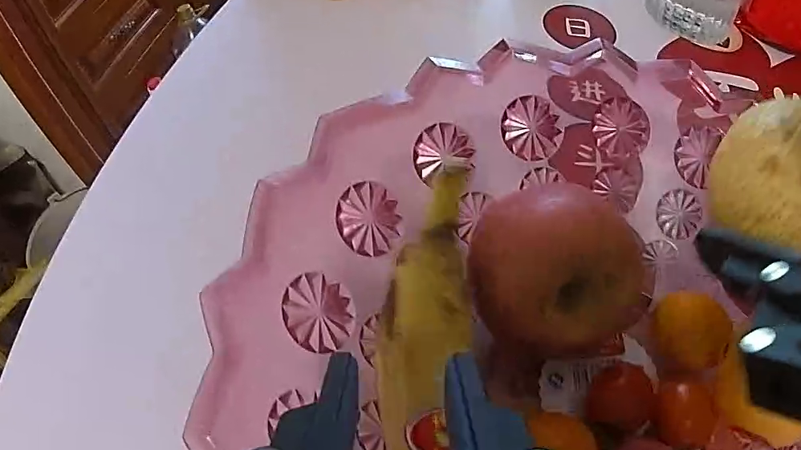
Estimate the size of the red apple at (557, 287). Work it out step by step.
True span ≈ 6.0 cm
Edges: (550, 184), (563, 356)
Span in the image = √((563 - 550)² + (356 - 184)²) = 172 px
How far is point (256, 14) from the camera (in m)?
0.365
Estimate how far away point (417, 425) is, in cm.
13.9
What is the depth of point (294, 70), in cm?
31.6
